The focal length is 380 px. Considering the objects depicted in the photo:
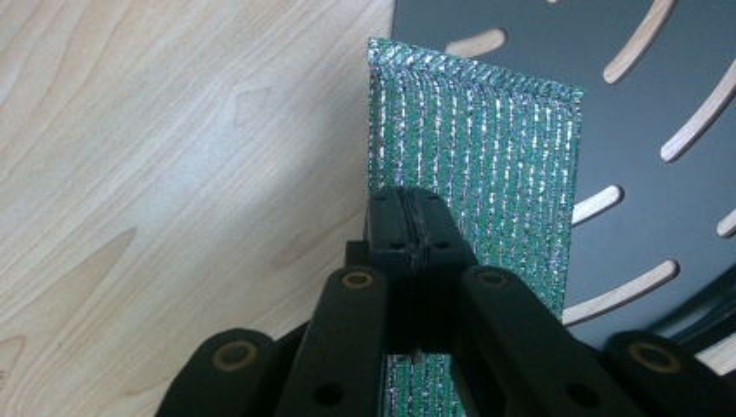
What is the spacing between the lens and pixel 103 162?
0.524ft

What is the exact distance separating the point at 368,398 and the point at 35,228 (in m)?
0.185

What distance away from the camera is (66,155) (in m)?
0.160

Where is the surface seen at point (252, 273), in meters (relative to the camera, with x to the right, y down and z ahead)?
(-0.050, 0.028, 0.162)

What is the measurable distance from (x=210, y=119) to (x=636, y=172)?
0.178m

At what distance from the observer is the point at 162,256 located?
0.163 metres

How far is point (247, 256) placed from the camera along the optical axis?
16.2cm

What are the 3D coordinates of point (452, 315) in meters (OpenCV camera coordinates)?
(0.018, 0.023, 0.082)

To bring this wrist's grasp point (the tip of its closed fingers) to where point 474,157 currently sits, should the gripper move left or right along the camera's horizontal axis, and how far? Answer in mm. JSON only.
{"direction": "right", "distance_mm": 25}

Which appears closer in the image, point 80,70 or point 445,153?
point 445,153

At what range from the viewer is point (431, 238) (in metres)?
0.086

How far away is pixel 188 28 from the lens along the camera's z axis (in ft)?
0.507

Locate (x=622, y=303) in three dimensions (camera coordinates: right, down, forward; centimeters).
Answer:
(10.8, 4.0, 15.9)

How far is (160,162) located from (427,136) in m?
0.114

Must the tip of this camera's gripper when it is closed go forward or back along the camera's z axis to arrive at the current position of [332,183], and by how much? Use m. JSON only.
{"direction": "forward", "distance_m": 0.045}

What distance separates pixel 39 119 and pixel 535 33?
0.688ft

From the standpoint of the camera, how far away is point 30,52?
0.513ft

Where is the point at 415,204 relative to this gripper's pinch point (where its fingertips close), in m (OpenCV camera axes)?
(0.004, -0.009, -0.008)

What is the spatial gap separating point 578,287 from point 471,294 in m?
0.114

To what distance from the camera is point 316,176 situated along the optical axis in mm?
158

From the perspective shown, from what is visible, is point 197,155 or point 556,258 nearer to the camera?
point 556,258

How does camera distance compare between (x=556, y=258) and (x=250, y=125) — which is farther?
(x=250, y=125)

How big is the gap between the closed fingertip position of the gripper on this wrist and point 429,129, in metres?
0.035

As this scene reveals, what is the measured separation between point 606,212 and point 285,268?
0.137 m

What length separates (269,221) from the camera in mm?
160
